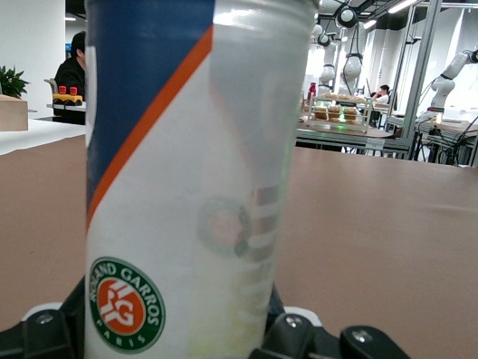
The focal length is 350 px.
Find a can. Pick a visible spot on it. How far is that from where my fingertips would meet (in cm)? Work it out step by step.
Where the fingertips would meet: at (179, 298), depth ≈ 16.4 cm
Can: at (190, 171), depth ≈ 8.8 cm
Forward = object depth - fingertip depth = 8.8 - 16.4 = -7.6 cm
Right of the fingertips ≈ 0.8 cm
Down from the fingertips ≈ -6.1 cm
Straight-line distance = √(forward² + right² + down²) = √((-7.6)² + 0.8² + (-6.1)²) = 9.8 cm
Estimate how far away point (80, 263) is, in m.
0.35
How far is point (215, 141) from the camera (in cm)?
8.7
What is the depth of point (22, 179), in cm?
59.3
